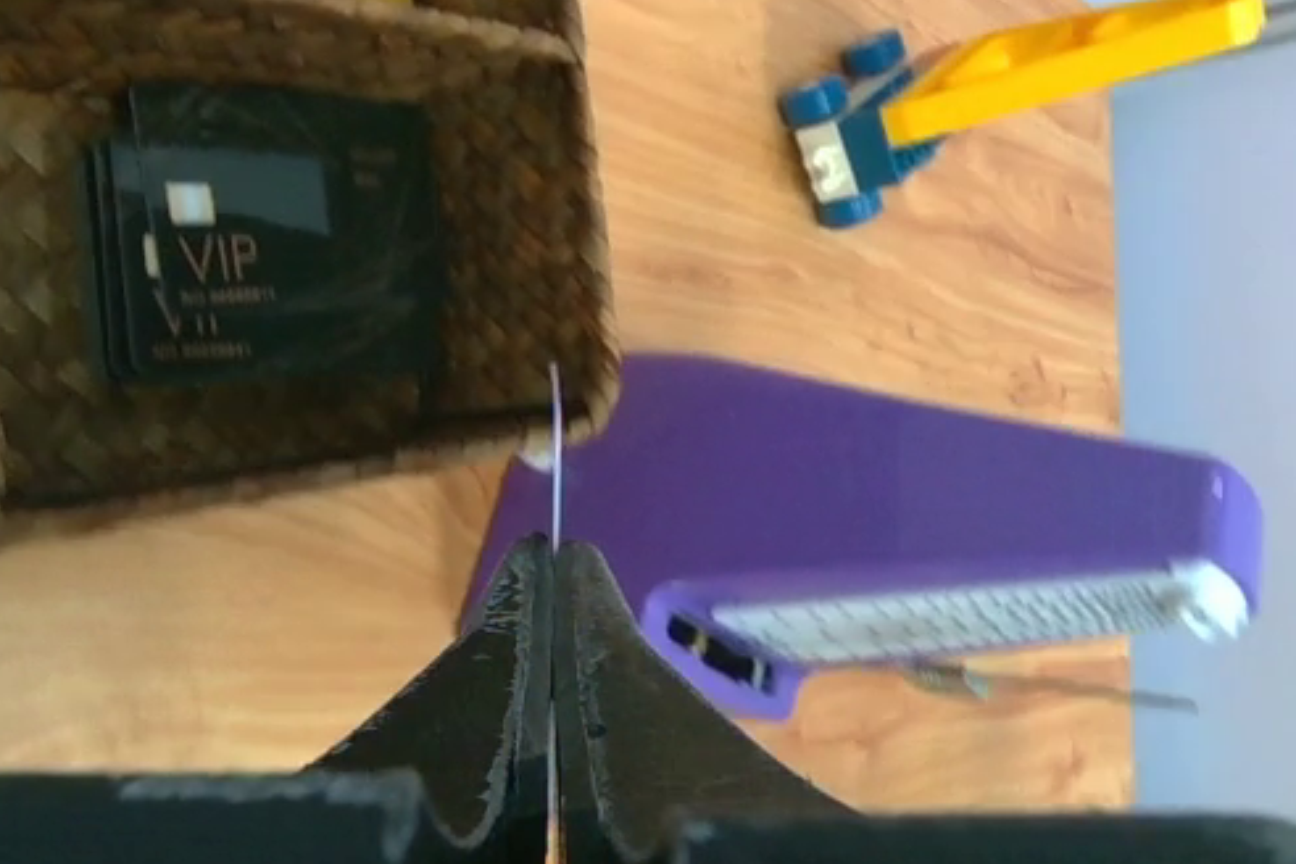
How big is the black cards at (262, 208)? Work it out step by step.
Real size ≈ 7.1 cm
Opposite edges: (259, 88), (268, 377)
Apparent size = √((268 - 259)² + (377 - 88)²) = 289 px
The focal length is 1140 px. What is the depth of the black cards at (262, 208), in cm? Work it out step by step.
Distance from the camera = focal length × real size / apparent size = 1140 × 7.1 / 289 = 28.0 cm
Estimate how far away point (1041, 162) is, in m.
0.703
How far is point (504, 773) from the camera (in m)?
0.078
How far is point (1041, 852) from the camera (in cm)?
3.3
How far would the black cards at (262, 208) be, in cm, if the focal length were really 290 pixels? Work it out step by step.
Distance from the camera = focal length × real size / apparent size = 290 × 7.1 / 289 = 7.1 cm
